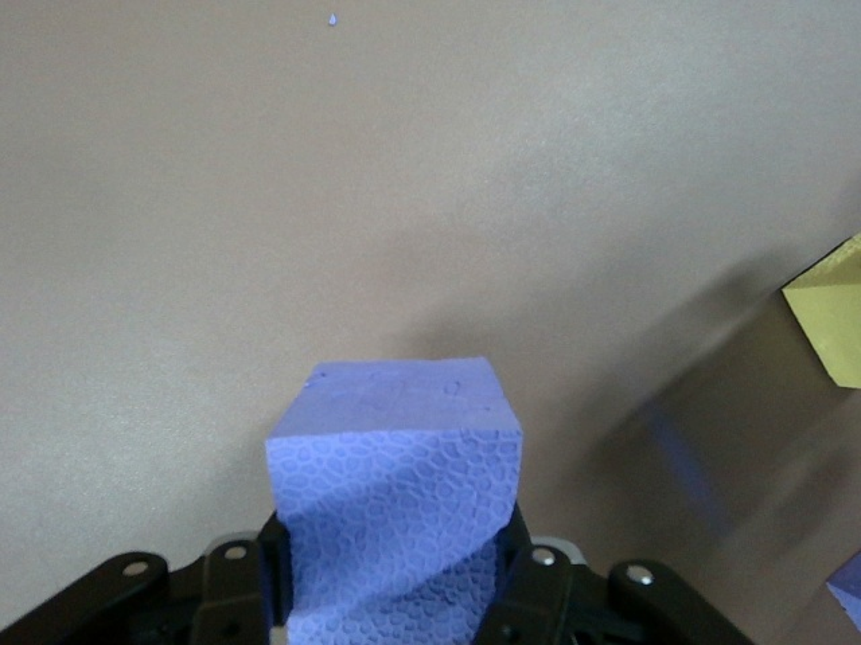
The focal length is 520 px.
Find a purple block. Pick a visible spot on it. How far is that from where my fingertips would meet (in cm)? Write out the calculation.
Where the fingertips would meet: pixel (402, 525), depth ≈ 16.4 cm
Purple block: pixel (393, 456), depth ≈ 11.9 cm
Forward = object depth - fingertip depth = 11.9 - 16.4 = -4.5 cm
Right of the fingertips ≈ 0.1 cm
Down from the fingertips ≈ -3.3 cm
Distance = √(forward² + right² + down²) = √((-4.5)² + 0.1² + (-3.3)²) = 5.6 cm
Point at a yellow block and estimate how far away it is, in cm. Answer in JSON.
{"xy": [824, 296], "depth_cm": 25.5}
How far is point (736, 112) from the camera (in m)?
0.28
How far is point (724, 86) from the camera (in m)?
0.28
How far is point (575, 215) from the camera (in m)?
0.27
